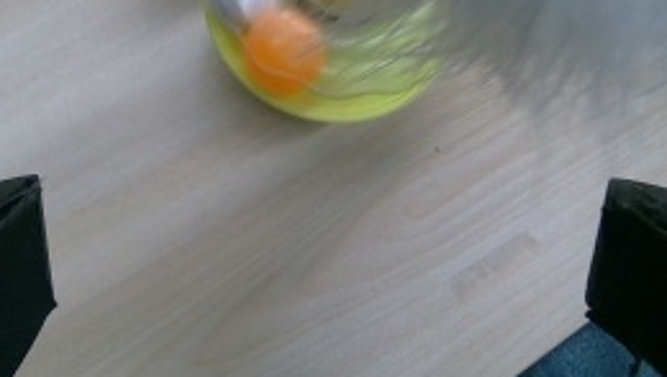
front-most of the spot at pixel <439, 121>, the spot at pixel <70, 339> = the spot at pixel <70, 339>
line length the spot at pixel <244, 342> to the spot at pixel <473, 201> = 4.1in
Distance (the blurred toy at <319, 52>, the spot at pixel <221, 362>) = 4.5in
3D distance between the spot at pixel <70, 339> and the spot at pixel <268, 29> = 5.0in
